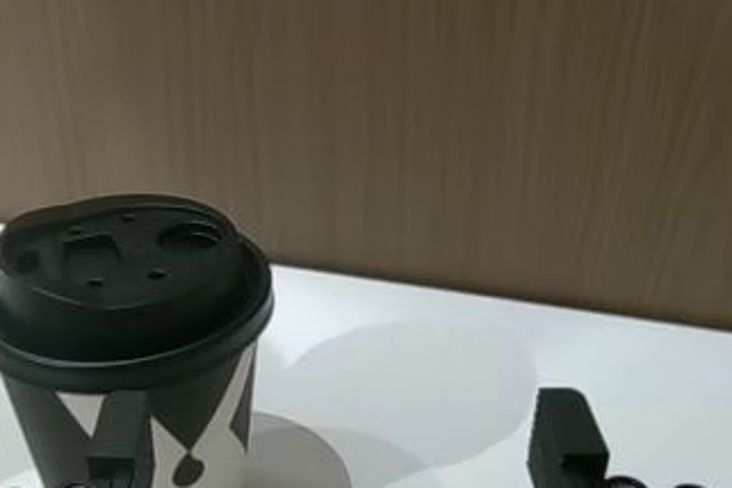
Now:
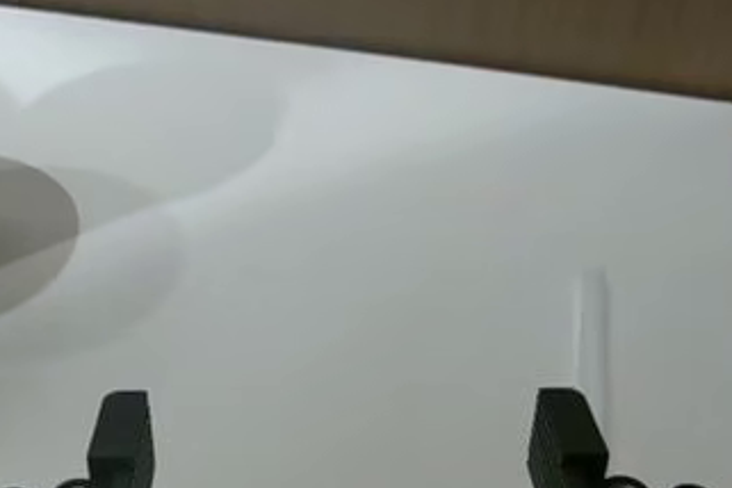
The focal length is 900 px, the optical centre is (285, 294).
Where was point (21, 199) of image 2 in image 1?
[297, 459]
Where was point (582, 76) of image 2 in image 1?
out of view
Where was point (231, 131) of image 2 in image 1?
[490, 396]
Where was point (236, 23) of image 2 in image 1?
[485, 284]
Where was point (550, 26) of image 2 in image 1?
out of view
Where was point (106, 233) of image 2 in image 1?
out of view
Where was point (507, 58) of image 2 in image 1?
out of view
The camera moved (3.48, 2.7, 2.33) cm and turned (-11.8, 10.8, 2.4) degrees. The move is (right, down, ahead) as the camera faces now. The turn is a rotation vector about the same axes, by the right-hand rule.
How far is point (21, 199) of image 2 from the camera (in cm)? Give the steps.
Same point in image 1: (297, 459)
Lens distortion: small
With the camera's turn undone = (297, 459) rotated by (11.8, -10.8, -2.4) degrees = (129, 275)
Shift in x = 129 - 21 = 108 px
Pixels from centre = 129 - 285 = -156 px
Depth = (focal length * move right - pixels from centre * move ahead) / shift = (900 * 3.48 - (-156) * 2.33) / 108 = (3132 - (-363.48)) / 108 = 3495.48 / 108 = 32.4 cm
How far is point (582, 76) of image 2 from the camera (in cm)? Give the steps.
Same point in image 1: out of view, so can't triangulate
Estimated depth ≈ 39.8 cm
